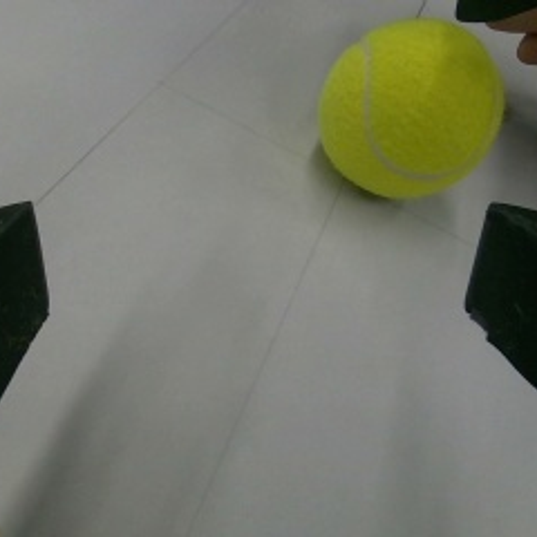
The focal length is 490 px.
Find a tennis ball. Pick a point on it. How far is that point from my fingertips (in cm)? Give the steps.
Where the fingertips would meet: at (247, 247), depth ~ 10.8 cm
Tennis ball: at (412, 104), depth ~ 16.3 cm
Forward = object depth - fingertip depth = 16.3 - 10.8 = 5.5 cm
Right of the fingertips ~ 5.8 cm
Down from the fingertips ~ -5.1 cm
Total distance = sqrt(forward**2 + right**2 + down**2) = sqrt(5.5**2 + 5.8**2 + (-5.1)**2) = 9.5 cm
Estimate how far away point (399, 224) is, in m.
0.206
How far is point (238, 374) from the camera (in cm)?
14.9
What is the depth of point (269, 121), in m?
0.223
